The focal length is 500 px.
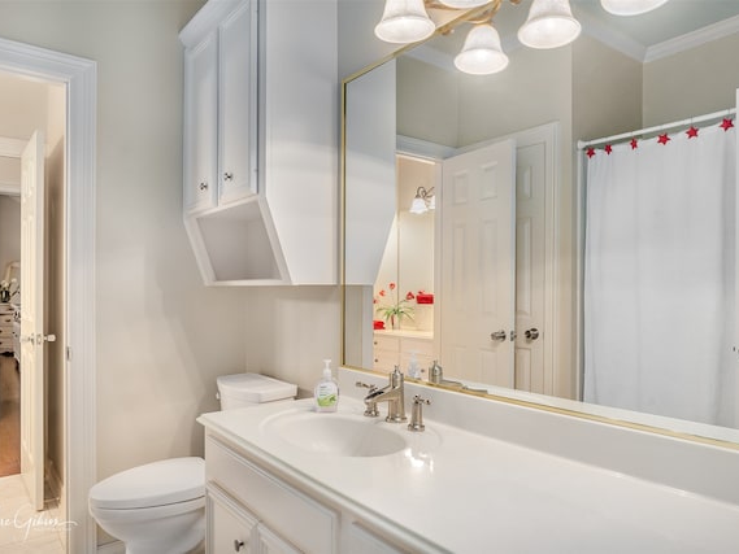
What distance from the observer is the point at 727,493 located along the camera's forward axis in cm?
94

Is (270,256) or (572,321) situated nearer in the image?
(572,321)

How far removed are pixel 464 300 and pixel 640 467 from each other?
0.62m

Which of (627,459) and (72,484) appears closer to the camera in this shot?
(627,459)

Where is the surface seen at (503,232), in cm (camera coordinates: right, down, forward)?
(36, -12, 138)

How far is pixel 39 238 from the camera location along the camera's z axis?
2562mm

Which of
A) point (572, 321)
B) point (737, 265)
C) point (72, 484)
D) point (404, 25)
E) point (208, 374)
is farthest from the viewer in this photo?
point (208, 374)

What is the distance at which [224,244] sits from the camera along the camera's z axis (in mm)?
2433

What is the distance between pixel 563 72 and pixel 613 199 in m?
0.37

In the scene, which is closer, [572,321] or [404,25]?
[572,321]

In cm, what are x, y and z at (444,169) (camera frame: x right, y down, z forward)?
(23, -33, 156)

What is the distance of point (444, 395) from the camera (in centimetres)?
149

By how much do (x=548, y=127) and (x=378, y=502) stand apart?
38.5 inches

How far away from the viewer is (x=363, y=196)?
73.5 inches

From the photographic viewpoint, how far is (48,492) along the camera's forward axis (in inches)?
113

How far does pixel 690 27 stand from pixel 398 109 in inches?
34.7

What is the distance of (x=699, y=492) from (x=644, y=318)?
35cm

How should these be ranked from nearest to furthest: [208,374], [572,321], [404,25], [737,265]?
[737,265] < [572,321] < [404,25] < [208,374]

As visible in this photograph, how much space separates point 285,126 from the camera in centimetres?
181

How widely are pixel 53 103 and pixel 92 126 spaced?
1.08 metres

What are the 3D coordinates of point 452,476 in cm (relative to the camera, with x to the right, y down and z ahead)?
(17, 42, 106)

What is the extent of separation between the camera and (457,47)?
1.55 meters

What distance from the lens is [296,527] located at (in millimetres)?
1153
